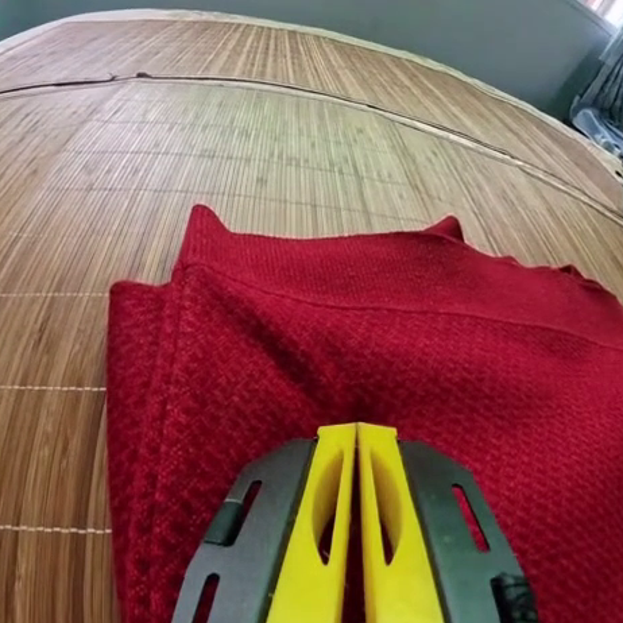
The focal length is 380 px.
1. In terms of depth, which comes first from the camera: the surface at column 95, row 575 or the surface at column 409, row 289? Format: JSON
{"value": "surface at column 95, row 575"}
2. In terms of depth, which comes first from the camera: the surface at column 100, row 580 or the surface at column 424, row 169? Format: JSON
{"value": "surface at column 100, row 580"}
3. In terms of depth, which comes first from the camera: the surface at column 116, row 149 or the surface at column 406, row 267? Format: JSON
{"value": "surface at column 406, row 267"}
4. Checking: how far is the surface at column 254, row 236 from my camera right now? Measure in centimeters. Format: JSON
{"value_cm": 24.8}
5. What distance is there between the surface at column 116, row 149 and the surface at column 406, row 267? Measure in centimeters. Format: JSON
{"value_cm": 27.3}
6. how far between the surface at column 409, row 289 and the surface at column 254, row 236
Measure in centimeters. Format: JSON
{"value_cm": 10.2}
